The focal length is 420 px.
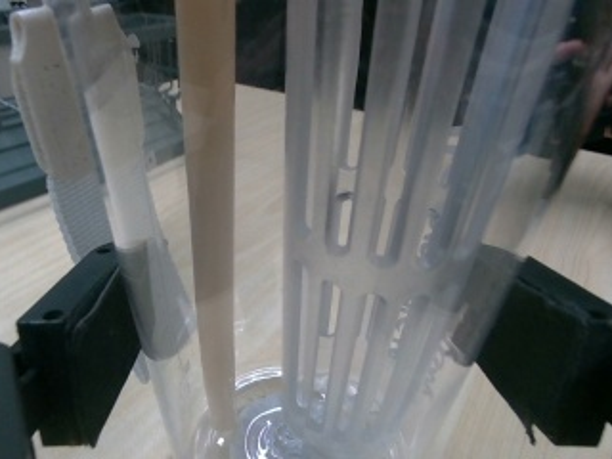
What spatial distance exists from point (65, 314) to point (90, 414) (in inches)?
0.75

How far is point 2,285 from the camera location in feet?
0.625

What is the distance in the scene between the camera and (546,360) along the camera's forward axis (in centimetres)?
7.4

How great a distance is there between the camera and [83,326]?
6.4 cm

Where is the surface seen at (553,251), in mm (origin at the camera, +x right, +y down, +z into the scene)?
(150, 13, 268)

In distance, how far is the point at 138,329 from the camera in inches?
3.34

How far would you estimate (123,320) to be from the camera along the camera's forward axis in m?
0.079

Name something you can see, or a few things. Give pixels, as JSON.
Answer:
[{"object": "bottle", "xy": [320, 218]}]

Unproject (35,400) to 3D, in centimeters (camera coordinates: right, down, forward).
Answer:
(-4.2, 2.7, 6.0)

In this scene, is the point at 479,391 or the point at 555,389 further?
the point at 479,391

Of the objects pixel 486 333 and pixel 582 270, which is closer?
pixel 486 333

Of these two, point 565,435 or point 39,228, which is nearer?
point 565,435

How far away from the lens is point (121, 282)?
79 mm

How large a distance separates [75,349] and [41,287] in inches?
6.32

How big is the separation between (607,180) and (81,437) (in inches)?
16.68

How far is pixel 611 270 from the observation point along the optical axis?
10.09 inches

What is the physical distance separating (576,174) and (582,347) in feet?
1.192

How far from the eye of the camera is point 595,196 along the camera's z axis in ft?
1.119
